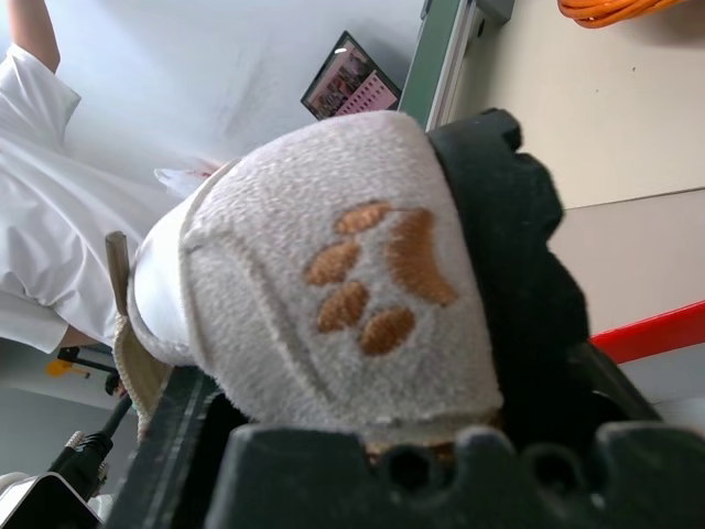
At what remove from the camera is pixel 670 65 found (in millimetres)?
292

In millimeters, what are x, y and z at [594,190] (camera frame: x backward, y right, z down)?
(-308, 175, -51)

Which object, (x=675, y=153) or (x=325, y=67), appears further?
(x=325, y=67)

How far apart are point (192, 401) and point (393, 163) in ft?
0.15

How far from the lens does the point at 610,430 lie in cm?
6.0

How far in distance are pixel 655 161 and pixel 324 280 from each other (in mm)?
296

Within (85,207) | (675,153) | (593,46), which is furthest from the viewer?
(85,207)

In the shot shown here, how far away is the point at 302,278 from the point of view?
0.06 m

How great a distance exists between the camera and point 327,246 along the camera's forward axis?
63 mm

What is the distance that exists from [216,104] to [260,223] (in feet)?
3.85

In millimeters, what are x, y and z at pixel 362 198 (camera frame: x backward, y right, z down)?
(-63, 2, -9)

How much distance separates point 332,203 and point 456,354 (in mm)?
28

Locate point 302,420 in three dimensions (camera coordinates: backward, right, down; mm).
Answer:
(-63, -7, 23)

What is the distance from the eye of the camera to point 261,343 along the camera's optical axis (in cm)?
6.2

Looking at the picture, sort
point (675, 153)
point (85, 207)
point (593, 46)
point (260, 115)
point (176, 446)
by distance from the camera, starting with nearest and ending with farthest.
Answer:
point (176, 446), point (675, 153), point (593, 46), point (85, 207), point (260, 115)

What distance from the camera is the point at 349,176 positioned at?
0.06m

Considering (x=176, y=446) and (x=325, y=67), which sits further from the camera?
(x=325, y=67)

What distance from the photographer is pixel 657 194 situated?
264 millimetres

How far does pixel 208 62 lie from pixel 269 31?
194 mm

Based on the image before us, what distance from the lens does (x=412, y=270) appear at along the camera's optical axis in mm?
63

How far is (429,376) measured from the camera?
0.204ft

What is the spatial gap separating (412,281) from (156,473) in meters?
0.04

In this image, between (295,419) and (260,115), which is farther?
(260,115)
